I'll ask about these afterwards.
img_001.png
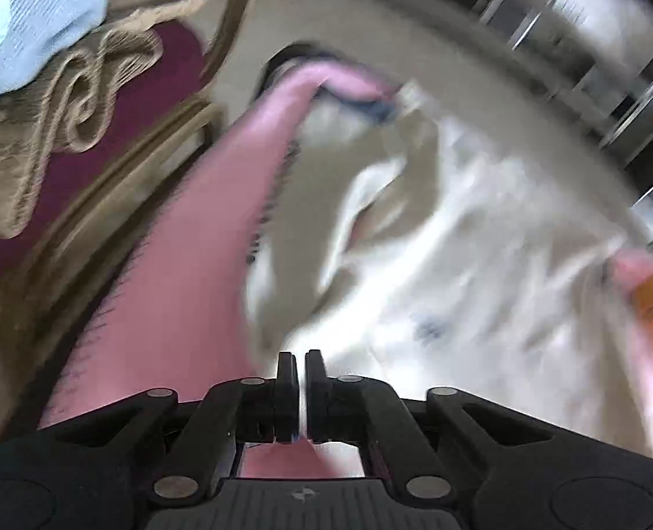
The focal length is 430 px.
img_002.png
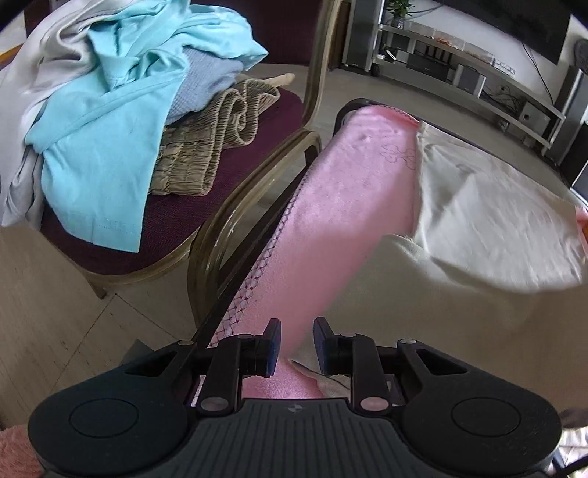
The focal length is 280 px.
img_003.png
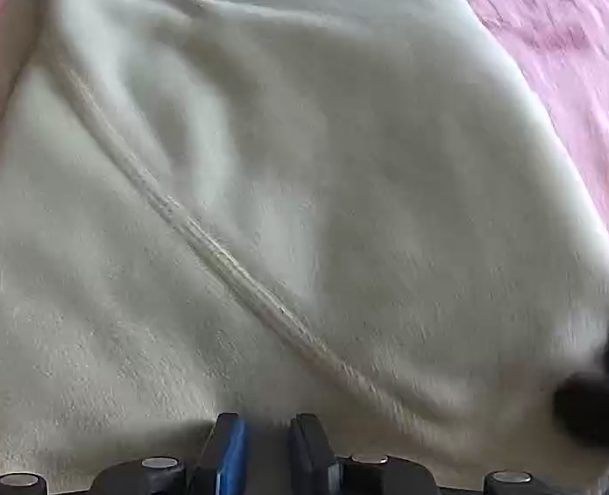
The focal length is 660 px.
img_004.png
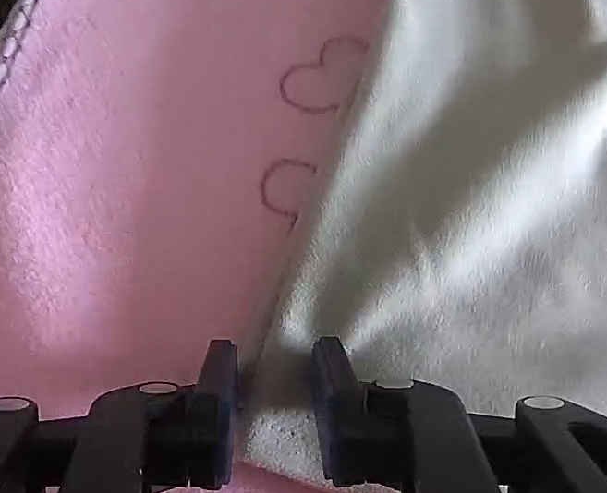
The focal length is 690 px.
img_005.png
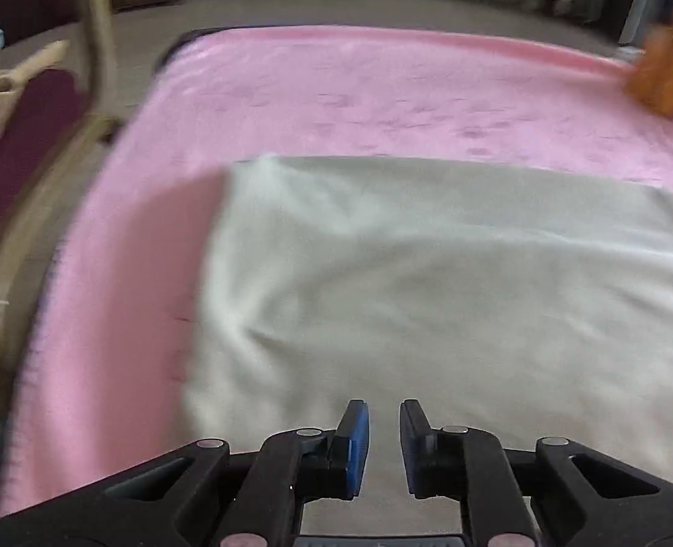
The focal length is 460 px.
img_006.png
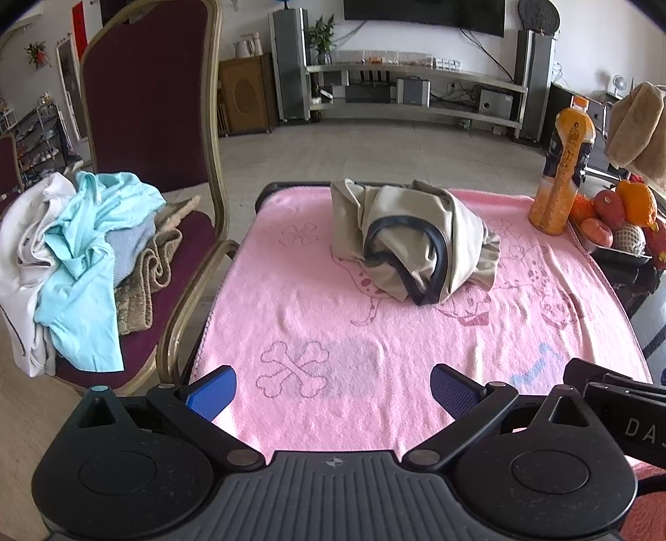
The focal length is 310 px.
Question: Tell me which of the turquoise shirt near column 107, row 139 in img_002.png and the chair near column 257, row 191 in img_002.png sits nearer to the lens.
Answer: the turquoise shirt

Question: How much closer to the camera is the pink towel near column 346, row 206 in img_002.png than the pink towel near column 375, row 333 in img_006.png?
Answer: 4.1 inches

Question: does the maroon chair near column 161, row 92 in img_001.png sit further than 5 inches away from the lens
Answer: yep

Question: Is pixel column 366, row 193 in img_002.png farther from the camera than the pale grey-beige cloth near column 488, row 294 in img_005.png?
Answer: yep

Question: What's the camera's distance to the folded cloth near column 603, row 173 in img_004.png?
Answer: 7.8 inches

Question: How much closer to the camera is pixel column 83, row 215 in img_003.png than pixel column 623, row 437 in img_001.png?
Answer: 7.0 inches

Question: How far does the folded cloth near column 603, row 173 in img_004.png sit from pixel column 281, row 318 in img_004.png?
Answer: 4.4 inches

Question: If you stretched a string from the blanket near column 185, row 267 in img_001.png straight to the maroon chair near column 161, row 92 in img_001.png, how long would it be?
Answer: 5.6 inches

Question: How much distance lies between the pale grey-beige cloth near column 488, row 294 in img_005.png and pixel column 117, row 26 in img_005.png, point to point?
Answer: 86.5 inches

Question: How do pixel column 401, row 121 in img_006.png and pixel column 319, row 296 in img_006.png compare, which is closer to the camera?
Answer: pixel column 319, row 296 in img_006.png

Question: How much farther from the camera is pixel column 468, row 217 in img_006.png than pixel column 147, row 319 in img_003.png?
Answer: 10.9 inches

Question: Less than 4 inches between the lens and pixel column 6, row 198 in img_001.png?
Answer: nope

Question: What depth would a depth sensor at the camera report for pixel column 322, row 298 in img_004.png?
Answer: 6.3 inches

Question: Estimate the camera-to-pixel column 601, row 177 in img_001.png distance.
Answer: 74.3 inches

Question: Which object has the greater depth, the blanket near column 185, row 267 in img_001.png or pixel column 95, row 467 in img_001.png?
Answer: the blanket near column 185, row 267 in img_001.png

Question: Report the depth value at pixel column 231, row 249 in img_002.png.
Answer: 9.8 inches

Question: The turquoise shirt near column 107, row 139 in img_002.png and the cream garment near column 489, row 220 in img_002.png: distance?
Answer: 16.5 inches

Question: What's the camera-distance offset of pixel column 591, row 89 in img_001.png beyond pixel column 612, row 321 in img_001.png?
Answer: 56.2 inches

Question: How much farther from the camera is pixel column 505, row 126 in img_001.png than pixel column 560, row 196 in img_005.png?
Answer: 51.8 inches

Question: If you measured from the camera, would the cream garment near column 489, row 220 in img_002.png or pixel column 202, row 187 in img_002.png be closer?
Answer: pixel column 202, row 187 in img_002.png

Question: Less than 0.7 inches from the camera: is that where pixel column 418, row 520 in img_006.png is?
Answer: nope

